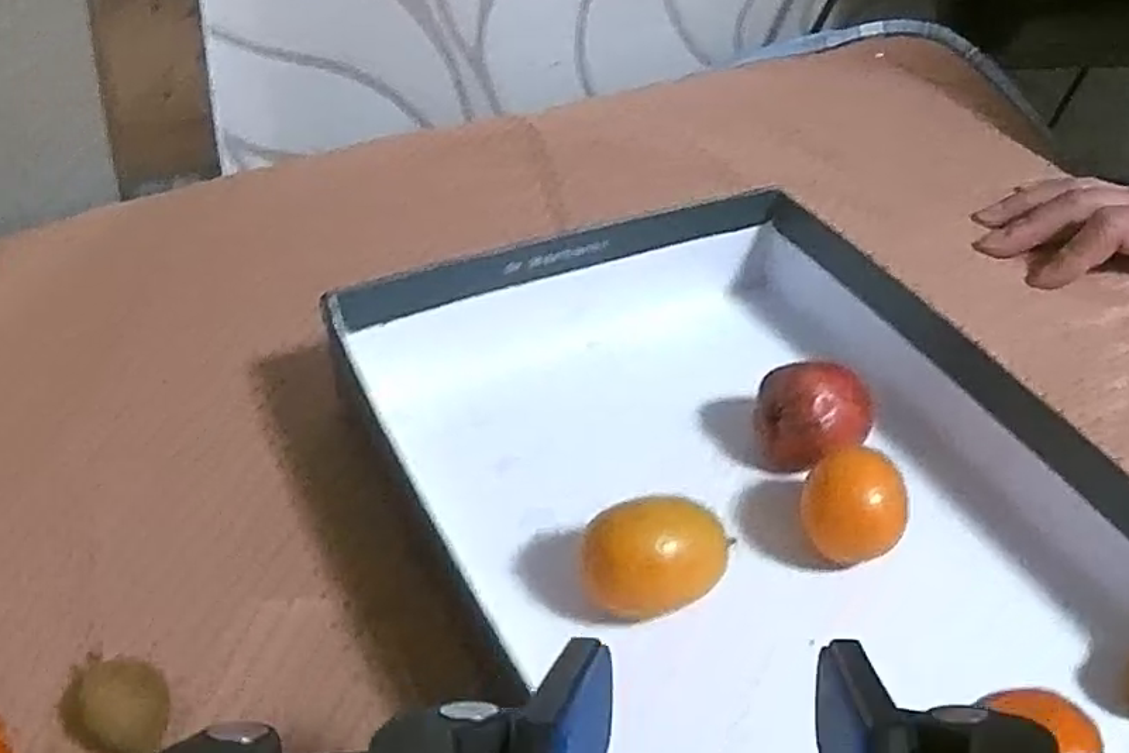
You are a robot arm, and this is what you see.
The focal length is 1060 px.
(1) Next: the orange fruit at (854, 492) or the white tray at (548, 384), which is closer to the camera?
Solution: The orange fruit, by the look of it.
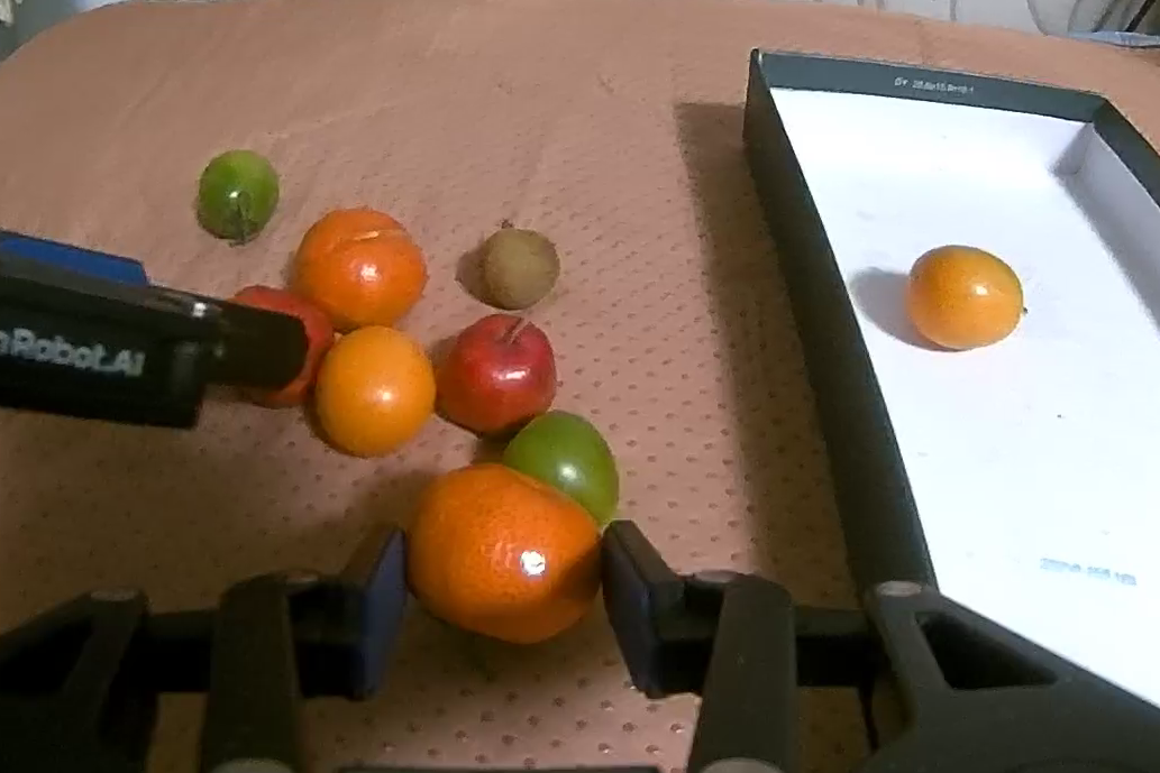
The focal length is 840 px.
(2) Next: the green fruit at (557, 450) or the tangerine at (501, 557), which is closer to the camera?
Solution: The tangerine, by the look of it.
